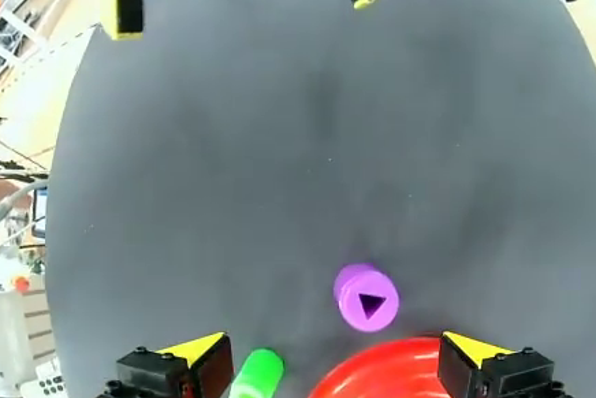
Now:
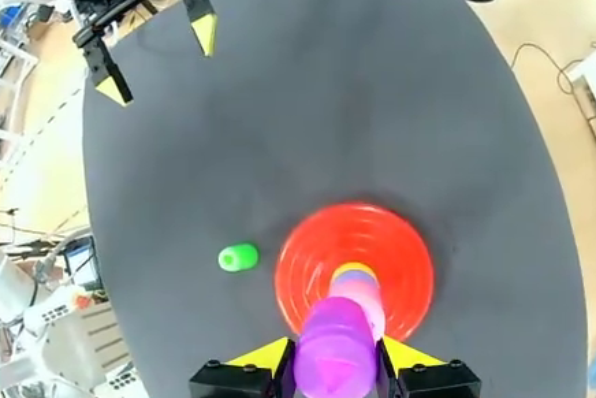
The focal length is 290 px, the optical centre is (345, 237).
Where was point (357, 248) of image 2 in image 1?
out of view
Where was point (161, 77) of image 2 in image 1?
[212, 18]
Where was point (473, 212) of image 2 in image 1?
[561, 373]
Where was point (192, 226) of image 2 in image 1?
[184, 283]
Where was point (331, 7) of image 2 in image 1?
[489, 32]
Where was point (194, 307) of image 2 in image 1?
hidden
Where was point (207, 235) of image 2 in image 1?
[206, 309]
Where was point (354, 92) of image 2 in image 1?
[502, 173]
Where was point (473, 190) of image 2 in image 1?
[571, 348]
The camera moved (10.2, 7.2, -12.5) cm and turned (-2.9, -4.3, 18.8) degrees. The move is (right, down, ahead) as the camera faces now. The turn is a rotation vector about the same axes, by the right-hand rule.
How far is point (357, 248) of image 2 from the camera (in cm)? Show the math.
Match in image 1: out of view, so can't triangulate
Estimated depth ≈ 29.2 cm
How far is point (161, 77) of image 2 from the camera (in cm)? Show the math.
Match in image 1: (212, 18)
Lens distortion: too large to triangulate
Estimated depth ≈ 32.6 cm
